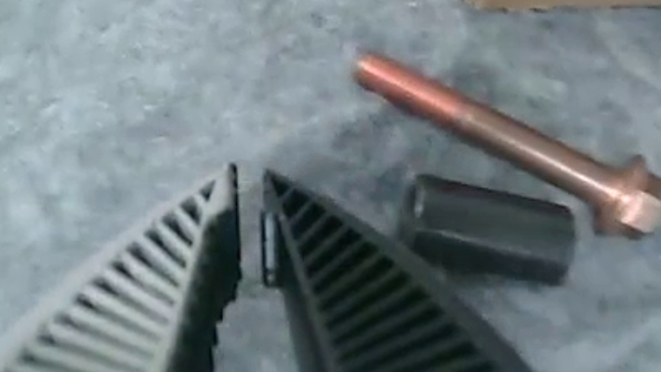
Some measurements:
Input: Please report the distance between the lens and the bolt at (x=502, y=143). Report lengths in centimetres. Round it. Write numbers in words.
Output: sixteen centimetres
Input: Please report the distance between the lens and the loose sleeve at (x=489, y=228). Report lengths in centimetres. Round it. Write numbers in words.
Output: fifteen centimetres
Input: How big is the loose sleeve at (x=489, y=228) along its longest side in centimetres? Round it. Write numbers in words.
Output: three centimetres
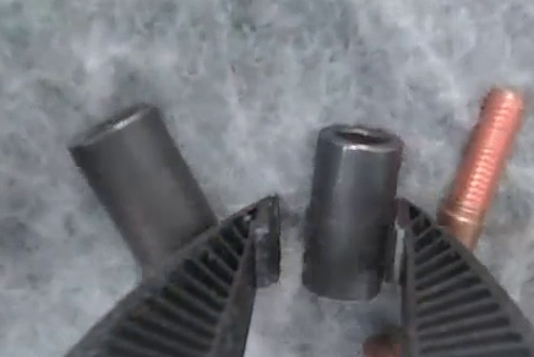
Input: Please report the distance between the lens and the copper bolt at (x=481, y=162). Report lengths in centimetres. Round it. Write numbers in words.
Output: thirteen centimetres
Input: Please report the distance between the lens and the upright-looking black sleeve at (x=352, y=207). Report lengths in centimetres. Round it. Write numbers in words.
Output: twelve centimetres
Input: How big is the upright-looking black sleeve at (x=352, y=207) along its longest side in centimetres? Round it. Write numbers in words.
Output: four centimetres
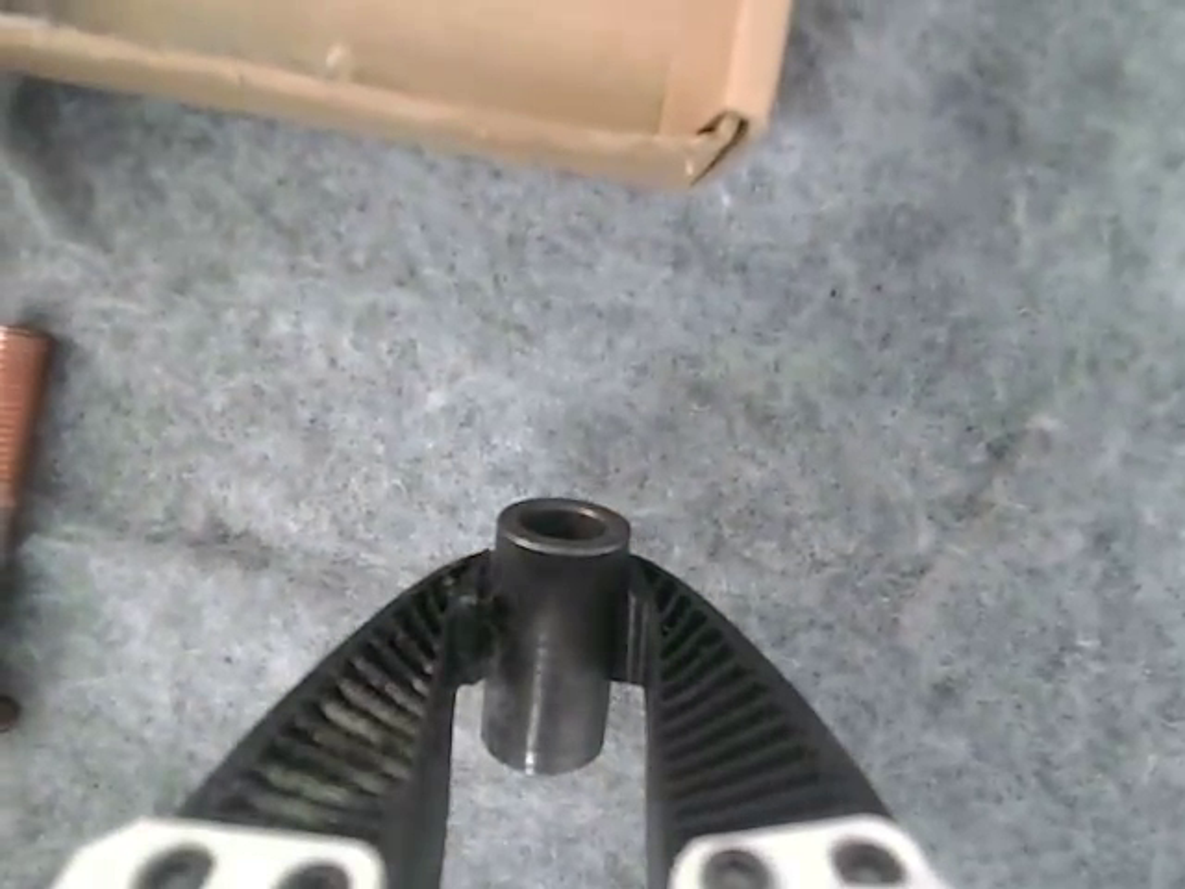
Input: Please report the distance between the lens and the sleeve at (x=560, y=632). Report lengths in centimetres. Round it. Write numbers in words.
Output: eleven centimetres
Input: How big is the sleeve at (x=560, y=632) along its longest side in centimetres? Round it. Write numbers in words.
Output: four centimetres
